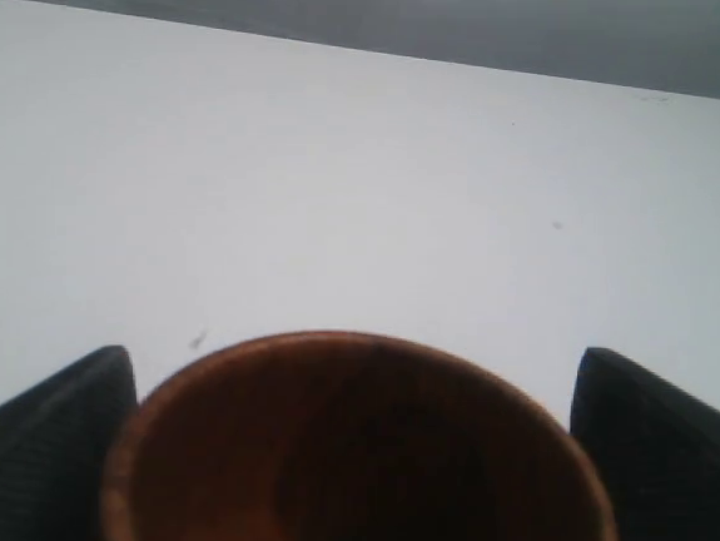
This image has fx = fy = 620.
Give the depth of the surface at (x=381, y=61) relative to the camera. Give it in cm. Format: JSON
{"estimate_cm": 43}
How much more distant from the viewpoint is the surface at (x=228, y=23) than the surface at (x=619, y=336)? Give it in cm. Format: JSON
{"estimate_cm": 30}
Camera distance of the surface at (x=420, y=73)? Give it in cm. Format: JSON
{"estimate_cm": 42}
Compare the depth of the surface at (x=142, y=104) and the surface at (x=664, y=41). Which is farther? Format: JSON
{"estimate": "surface at (x=664, y=41)"}
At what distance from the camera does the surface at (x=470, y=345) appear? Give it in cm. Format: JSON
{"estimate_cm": 22}
